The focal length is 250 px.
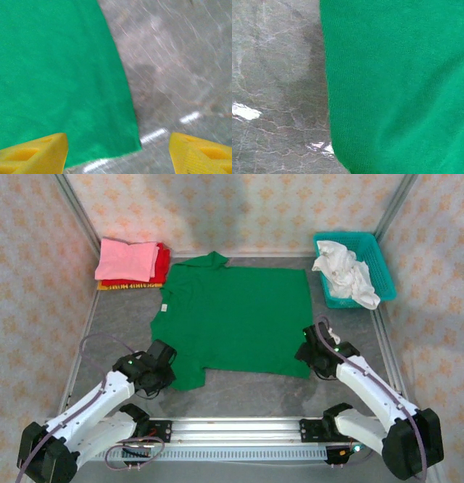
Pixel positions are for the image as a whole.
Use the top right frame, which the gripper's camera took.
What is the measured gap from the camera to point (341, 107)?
0.14 metres

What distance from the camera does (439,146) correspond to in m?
0.14

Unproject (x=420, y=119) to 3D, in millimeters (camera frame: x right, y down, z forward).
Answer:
(40, 18, 135)

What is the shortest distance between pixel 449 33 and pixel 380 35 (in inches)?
1.49

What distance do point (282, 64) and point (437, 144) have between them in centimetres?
9.5

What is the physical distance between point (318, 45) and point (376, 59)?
0.03m

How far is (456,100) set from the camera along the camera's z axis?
0.451ft

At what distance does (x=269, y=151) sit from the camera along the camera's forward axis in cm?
13.8

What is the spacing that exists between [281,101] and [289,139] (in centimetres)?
2.1

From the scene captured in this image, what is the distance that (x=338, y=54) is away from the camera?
0.13 m

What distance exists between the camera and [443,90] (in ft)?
0.44

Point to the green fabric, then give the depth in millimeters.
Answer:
(443, 73), 133 millimeters

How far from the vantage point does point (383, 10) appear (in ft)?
0.42

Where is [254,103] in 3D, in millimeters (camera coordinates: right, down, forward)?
(-48, 8, 133)

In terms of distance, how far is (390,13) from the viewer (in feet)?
0.42
